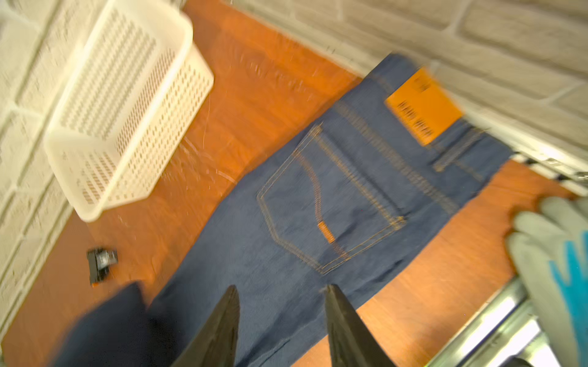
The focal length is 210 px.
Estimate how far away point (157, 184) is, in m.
0.437
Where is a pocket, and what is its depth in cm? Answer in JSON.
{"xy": [329, 216], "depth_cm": 28.0}
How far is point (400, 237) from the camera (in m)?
0.234
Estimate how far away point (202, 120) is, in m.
0.407
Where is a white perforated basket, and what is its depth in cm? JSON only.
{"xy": [139, 84], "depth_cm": 47.7}
